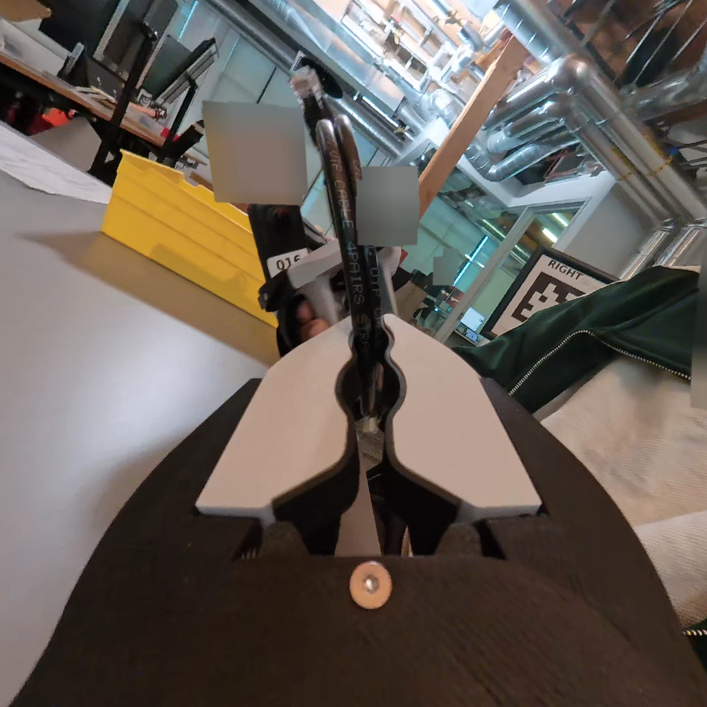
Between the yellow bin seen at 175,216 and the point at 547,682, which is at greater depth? yellow bin seen at 175,216
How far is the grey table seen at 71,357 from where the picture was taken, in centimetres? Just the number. 24
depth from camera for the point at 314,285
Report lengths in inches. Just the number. 9
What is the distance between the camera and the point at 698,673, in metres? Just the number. 0.04
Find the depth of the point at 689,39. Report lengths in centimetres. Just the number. 211
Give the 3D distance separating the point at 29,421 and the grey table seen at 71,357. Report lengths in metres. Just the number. 0.07
